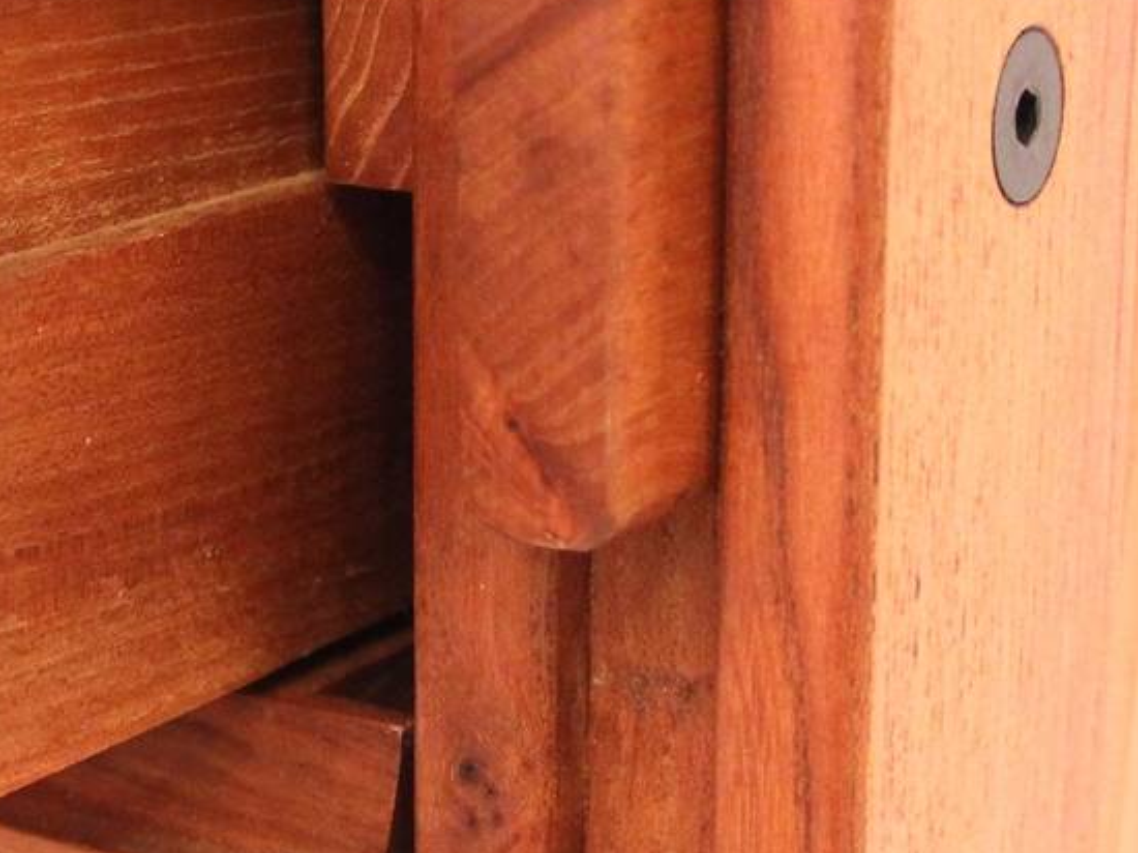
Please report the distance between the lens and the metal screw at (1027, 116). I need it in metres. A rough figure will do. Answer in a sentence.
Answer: The distance between the lens and the metal screw at (1027, 116) is 0.43 metres.
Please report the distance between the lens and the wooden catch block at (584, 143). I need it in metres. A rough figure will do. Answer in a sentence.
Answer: The distance between the lens and the wooden catch block at (584, 143) is 0.39 metres.
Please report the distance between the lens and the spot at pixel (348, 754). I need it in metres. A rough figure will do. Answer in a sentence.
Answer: The distance between the lens and the spot at pixel (348, 754) is 0.44 metres.
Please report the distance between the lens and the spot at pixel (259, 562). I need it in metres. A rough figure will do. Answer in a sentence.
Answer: The distance between the lens and the spot at pixel (259, 562) is 0.44 metres.
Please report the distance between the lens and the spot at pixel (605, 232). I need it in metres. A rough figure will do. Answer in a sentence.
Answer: The distance between the lens and the spot at pixel (605, 232) is 0.39 metres.
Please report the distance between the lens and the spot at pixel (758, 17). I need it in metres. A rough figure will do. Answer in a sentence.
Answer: The distance between the lens and the spot at pixel (758, 17) is 0.40 metres.
